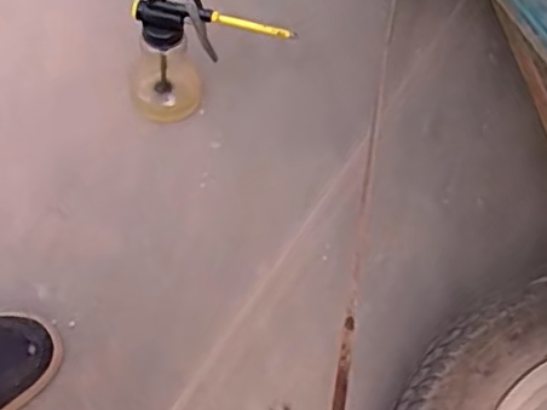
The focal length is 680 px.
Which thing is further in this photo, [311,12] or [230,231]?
[311,12]

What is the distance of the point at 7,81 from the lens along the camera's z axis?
756mm

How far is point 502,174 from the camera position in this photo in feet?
2.40

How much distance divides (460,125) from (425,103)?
4.5 centimetres

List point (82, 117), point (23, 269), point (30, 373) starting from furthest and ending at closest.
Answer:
point (82, 117) > point (23, 269) > point (30, 373)

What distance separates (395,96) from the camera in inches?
30.07

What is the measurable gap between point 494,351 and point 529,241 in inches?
6.08

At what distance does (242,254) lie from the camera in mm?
686

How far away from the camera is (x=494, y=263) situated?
2.243 feet

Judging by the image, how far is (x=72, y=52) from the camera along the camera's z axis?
2.548 feet

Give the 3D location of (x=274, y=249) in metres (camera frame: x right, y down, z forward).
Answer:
(0.000, 0.045, 0.689)

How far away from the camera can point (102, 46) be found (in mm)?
782

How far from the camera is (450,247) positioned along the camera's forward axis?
695 mm

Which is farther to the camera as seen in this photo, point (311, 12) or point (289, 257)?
point (311, 12)

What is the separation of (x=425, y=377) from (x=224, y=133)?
0.32 meters

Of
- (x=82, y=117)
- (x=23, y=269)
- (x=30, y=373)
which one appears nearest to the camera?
(x=30, y=373)

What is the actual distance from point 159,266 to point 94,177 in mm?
121

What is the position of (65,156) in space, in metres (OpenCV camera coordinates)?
(-0.224, -0.052, 0.719)

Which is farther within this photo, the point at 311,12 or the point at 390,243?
the point at 311,12

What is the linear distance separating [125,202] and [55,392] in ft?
0.65

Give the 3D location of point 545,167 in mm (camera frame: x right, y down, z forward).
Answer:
(279, -39, 731)

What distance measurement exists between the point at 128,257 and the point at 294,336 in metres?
0.18

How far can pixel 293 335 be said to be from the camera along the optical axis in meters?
0.66
